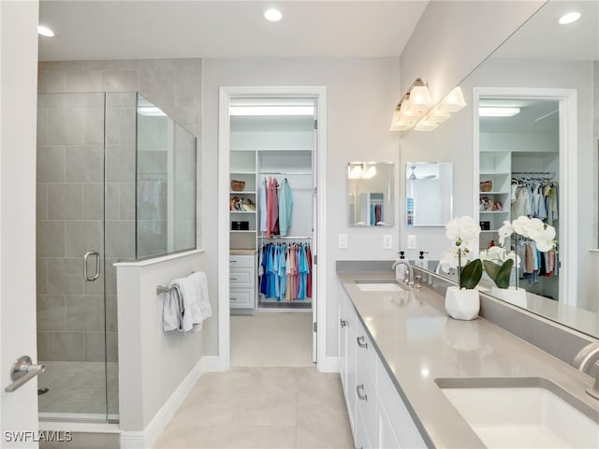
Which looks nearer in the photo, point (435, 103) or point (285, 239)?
point (435, 103)

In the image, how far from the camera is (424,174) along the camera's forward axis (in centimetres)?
227

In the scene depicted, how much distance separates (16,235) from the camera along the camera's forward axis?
0.71 metres

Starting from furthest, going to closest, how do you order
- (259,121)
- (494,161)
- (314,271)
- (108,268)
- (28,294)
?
(259,121), (314,271), (108,268), (494,161), (28,294)

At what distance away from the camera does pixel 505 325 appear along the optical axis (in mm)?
1249

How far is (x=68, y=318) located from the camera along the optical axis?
7.89 ft

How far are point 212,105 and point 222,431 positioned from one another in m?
2.50

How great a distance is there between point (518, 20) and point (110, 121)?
2.31m

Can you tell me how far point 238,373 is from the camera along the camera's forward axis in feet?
8.73

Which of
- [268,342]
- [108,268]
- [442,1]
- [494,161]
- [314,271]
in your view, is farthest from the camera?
[268,342]

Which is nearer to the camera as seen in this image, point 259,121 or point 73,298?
point 73,298

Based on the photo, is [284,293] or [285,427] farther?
[284,293]

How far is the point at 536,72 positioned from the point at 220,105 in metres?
2.28

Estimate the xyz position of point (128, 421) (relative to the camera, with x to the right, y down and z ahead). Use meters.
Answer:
(-0.98, 1.14, 1.77)

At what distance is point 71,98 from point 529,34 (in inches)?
113

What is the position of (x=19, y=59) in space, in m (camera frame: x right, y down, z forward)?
(-0.65, -0.38, 0.71)

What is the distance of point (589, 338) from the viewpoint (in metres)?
0.89

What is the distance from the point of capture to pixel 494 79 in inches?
53.4

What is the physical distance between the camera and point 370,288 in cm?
232

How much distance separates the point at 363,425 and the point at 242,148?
4.16 m

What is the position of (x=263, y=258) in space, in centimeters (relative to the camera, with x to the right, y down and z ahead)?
(-55, 52, 470)

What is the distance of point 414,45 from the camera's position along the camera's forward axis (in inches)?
91.2

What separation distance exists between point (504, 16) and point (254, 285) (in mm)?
3913
